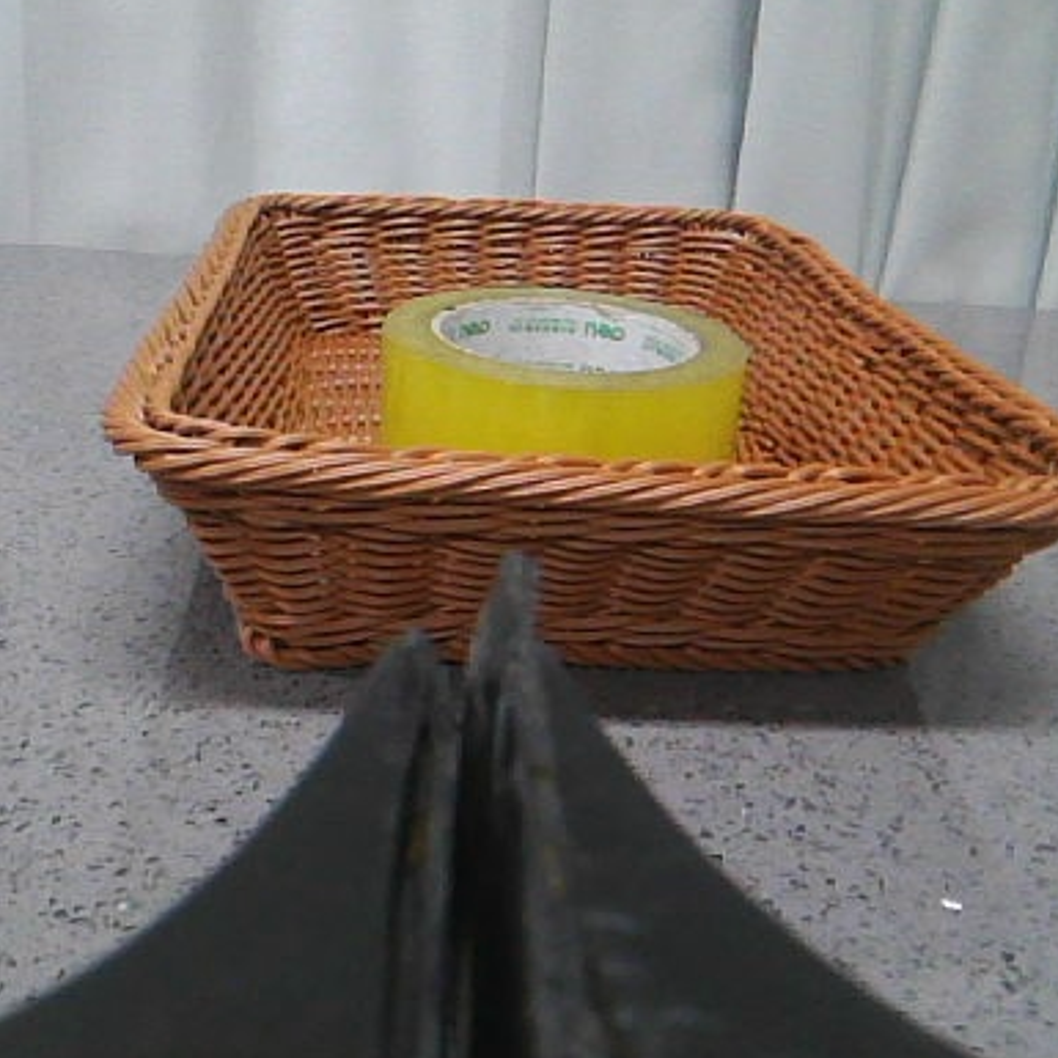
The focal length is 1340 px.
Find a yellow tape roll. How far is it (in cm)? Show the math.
Location: (487, 369)
Edge pixels: (384, 363), (740, 382)
Size in pixels = sqrt((740 - 384)^2 + (382 - 363)^2) = 357 px
Real size ≈ 10.3 cm
Distance = focal length * real size / size in pixels = 1340 * 10.3 / 357 = 38.7 cm
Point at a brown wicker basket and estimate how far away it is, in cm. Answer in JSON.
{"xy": [823, 529], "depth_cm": 30.2}
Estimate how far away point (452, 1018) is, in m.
0.086
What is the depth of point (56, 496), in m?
0.436
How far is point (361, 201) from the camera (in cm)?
60.2
